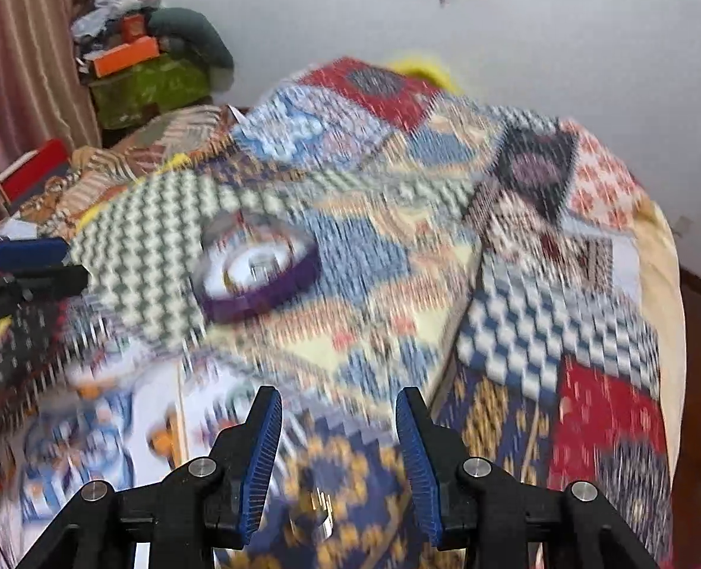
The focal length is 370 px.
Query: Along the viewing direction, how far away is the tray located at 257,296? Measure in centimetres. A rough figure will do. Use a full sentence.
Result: The camera is separated from the tray located at 257,296 by 25 cm.
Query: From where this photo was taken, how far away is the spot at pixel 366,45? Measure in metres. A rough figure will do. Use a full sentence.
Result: The spot at pixel 366,45 lies at roughly 1.23 m from the camera.
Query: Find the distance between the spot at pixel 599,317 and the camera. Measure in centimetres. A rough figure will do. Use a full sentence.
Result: The range from the camera to the spot at pixel 599,317 is 28 cm.
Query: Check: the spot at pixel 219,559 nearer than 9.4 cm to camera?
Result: No
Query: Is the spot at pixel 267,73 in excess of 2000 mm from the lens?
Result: No
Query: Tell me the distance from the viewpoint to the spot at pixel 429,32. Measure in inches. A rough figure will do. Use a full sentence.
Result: The camera is separated from the spot at pixel 429,32 by 43 in.
